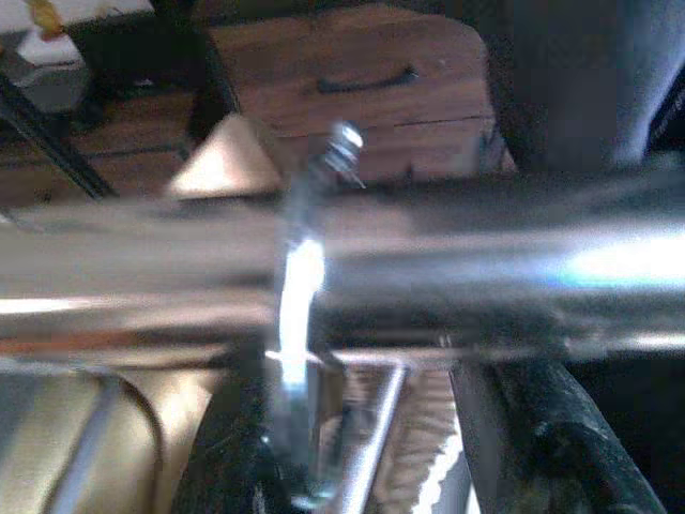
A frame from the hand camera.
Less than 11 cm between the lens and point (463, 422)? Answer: yes
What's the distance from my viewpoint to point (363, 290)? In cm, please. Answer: It's roughly 6.4 cm from the lens.
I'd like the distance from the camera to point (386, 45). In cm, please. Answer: 56.9 cm or so.
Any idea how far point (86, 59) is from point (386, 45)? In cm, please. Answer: It's about 61.6 cm.
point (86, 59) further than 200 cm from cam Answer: no
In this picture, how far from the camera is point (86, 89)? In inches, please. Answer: Close to 32.9 in.
